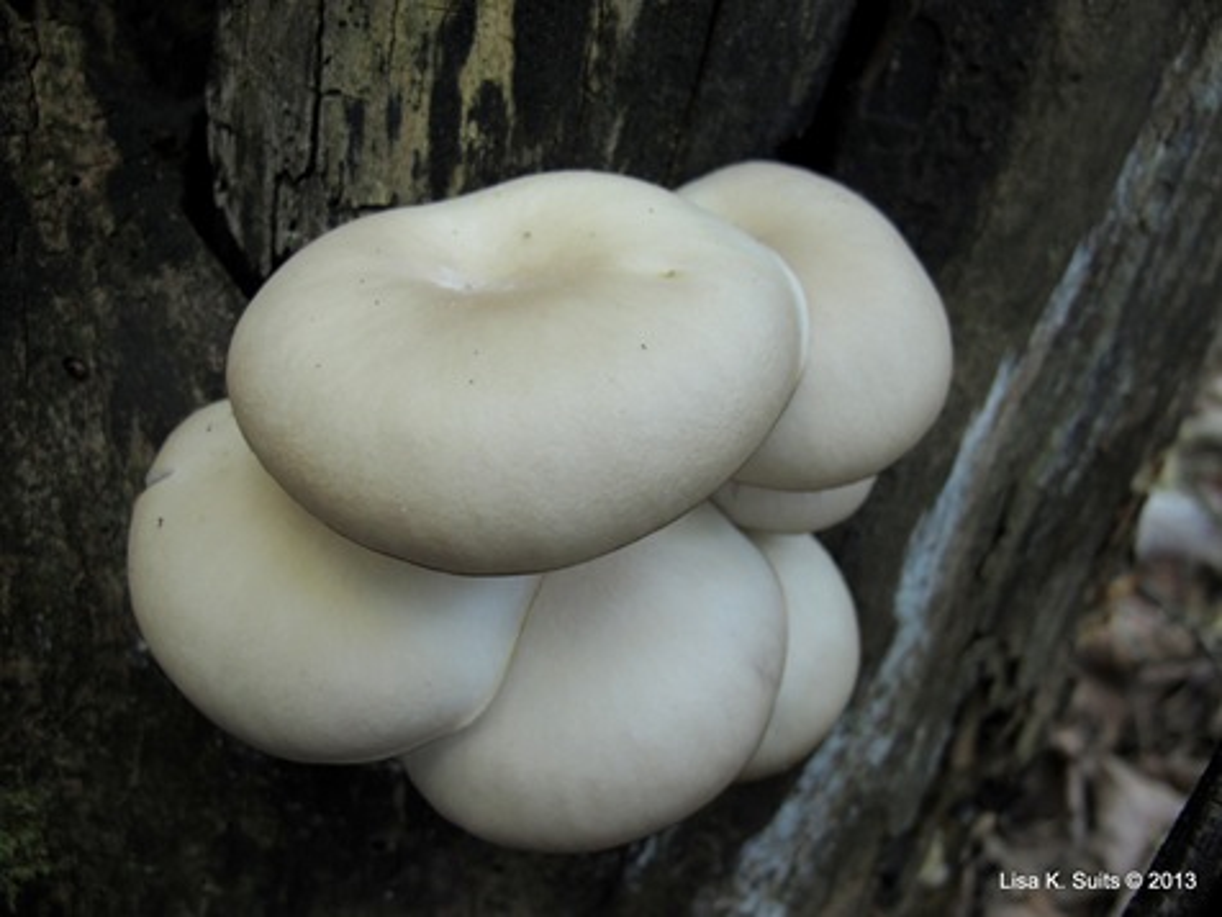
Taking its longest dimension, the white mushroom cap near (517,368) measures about 93 millimetres.
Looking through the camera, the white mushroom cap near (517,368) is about 279 millimetres away.
